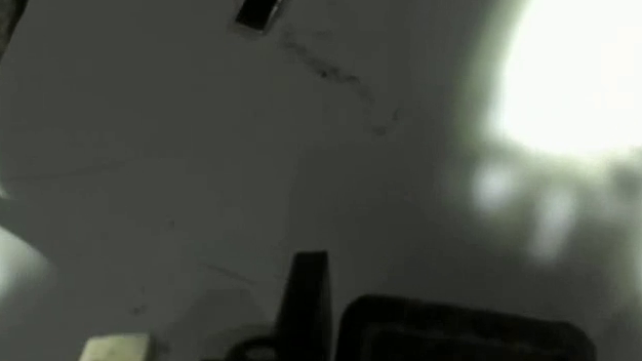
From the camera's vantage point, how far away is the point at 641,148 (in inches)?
6.68

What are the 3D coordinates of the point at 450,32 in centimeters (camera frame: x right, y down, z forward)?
(3.3, -3.8, 19.2)

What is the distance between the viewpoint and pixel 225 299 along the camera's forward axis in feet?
0.607

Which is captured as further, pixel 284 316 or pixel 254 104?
pixel 254 104

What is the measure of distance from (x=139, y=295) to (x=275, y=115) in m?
0.056

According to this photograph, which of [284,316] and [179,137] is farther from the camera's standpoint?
[179,137]

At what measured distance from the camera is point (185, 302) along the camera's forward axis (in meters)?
0.188

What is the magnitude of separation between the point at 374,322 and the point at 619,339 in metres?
0.055

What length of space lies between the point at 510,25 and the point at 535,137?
0.031m

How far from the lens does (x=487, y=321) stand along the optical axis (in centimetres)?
16.6

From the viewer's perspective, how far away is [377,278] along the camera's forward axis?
0.177 meters

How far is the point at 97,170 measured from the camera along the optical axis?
206mm

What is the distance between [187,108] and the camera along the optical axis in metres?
0.205

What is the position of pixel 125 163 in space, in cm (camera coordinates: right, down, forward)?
(-5.1, -0.4, 20.5)

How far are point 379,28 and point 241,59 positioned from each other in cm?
3.8

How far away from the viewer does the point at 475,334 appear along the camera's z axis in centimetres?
16.4

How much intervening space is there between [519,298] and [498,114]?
0.046m

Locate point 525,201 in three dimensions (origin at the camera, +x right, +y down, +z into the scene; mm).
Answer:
(48, 5, 173)

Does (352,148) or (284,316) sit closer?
(284,316)

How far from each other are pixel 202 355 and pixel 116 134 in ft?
0.214

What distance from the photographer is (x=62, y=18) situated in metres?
0.225
